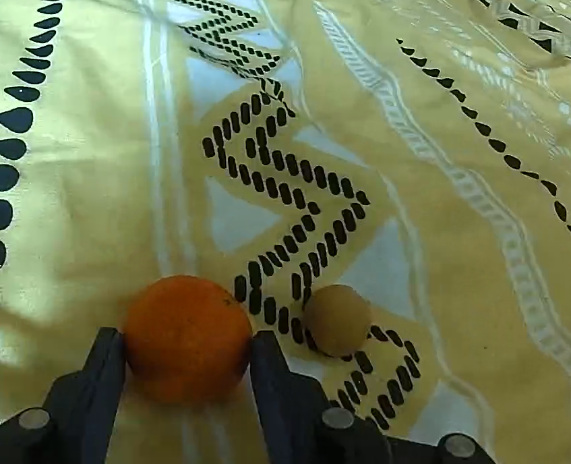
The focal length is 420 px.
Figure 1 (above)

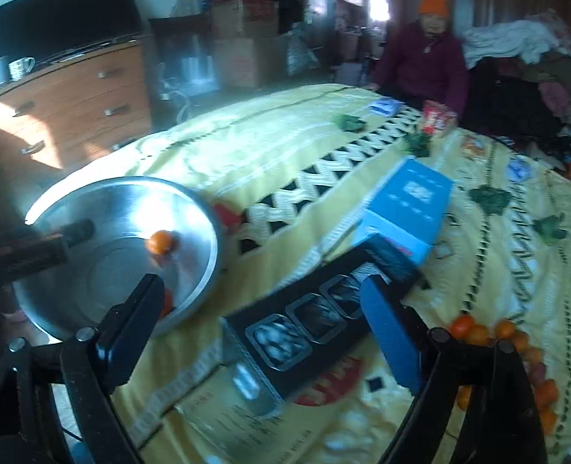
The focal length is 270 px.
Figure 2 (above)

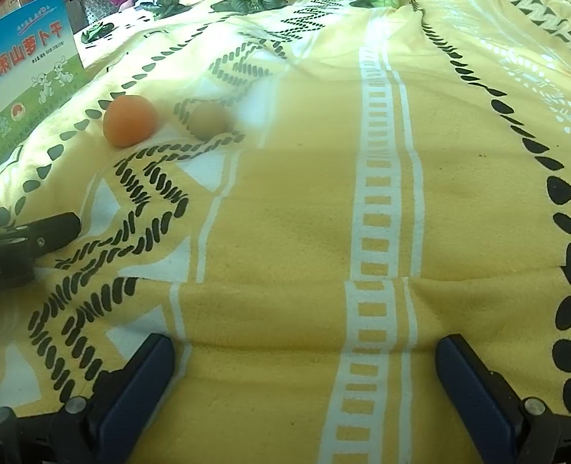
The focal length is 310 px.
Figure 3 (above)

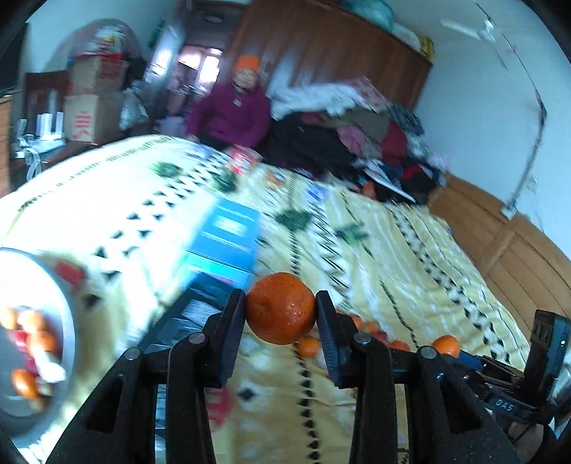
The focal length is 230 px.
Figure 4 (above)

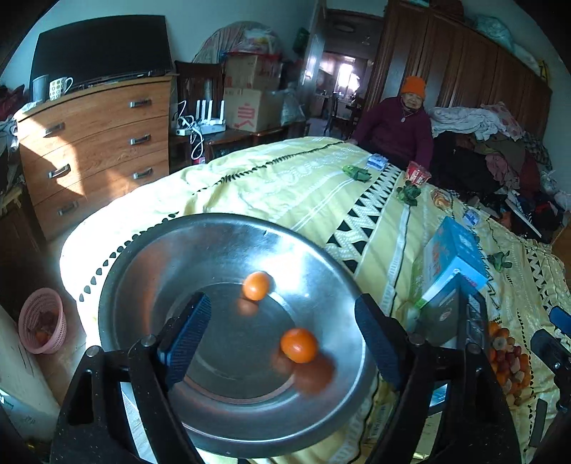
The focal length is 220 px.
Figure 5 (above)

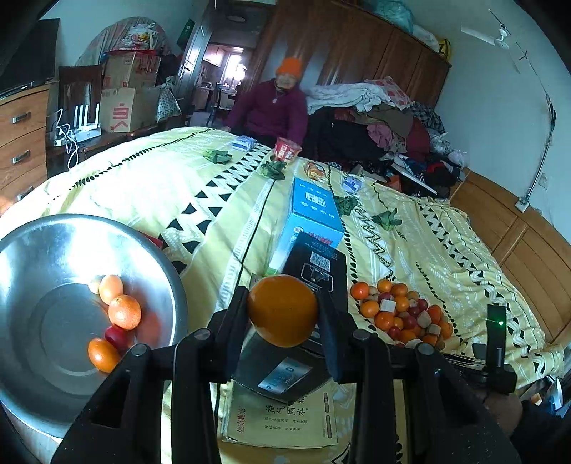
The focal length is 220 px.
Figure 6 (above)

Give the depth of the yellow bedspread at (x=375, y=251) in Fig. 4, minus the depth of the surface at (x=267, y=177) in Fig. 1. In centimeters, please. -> 63.7 cm.
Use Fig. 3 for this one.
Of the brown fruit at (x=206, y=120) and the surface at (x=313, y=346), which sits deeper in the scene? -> The brown fruit at (x=206, y=120).
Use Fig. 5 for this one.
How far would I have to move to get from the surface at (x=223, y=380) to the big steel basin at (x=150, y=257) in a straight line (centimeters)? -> 16.0 cm.
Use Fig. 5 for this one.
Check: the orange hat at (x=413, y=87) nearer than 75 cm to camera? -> No.
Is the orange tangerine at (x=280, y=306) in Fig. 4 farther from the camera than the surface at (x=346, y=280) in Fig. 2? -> No.
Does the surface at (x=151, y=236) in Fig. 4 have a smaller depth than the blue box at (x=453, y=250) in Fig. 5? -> No.
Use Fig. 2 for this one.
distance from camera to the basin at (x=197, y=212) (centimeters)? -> 36.7 cm.
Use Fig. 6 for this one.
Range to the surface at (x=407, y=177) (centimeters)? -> 143.0 cm.
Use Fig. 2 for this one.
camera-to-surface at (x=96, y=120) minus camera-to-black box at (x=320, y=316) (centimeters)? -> 70.3 cm.
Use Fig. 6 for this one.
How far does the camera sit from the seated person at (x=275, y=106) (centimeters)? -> 136.5 cm.
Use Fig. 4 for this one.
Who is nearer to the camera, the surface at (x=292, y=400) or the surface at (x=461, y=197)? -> The surface at (x=292, y=400).
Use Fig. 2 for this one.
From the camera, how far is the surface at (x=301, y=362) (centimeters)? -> 16.4 cm.
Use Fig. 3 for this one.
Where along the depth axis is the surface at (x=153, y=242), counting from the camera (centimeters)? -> 12.2 cm.
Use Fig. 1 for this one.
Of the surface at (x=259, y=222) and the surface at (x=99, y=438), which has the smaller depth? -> The surface at (x=99, y=438).
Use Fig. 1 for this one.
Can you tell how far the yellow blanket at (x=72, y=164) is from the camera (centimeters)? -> 15.6 cm.
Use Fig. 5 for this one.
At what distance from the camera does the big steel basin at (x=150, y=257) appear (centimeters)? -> 21.4 cm.
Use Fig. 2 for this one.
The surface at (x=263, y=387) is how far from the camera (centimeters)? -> 15.7 cm.
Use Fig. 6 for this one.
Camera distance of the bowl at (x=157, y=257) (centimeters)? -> 24.1 cm.
